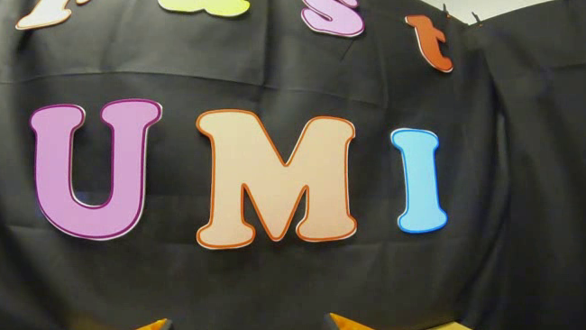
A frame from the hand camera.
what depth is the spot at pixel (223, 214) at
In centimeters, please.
53 cm.
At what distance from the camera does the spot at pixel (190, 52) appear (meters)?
0.56 m.
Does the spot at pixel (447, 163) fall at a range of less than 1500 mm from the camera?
Yep.
